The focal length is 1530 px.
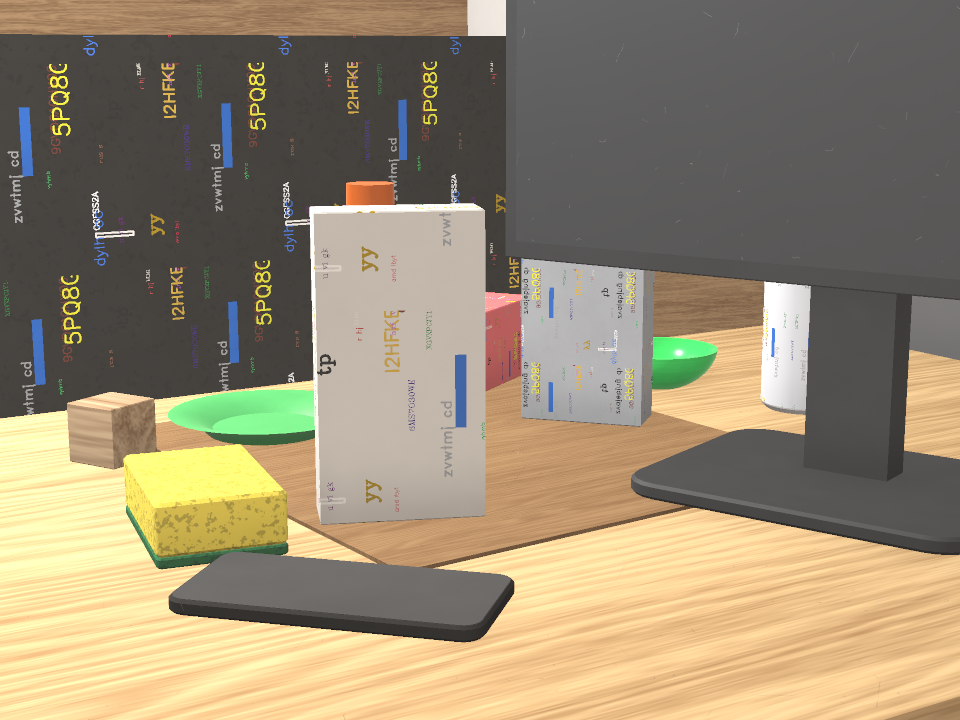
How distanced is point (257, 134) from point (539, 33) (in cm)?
56.3

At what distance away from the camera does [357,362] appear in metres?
0.867

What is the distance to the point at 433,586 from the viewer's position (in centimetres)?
76.4

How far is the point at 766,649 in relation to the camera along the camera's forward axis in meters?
0.704

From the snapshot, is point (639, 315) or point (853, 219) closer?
point (853, 219)

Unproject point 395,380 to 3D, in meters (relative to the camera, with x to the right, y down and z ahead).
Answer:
(-0.048, 0.012, 0.873)

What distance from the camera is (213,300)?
1.526 meters

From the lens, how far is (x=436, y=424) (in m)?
0.882

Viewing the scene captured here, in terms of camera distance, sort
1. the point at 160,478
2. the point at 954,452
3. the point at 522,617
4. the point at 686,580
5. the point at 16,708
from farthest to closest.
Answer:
the point at 954,452 > the point at 160,478 > the point at 686,580 > the point at 522,617 > the point at 16,708

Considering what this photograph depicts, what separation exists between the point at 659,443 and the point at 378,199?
0.273m

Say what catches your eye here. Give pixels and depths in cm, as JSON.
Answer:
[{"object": "cube", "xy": [110, 429], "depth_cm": 100.5}, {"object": "box", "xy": [399, 361], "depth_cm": 87.1}]

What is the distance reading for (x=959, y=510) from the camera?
874 millimetres

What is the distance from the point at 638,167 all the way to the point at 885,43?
0.593ft

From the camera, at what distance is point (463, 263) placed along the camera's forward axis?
2.843ft

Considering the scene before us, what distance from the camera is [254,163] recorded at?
1.524 metres

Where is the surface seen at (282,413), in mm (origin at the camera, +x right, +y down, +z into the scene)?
(-147, 40, 1139)

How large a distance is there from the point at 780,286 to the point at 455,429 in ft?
1.206

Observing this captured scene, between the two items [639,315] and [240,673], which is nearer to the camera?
[240,673]
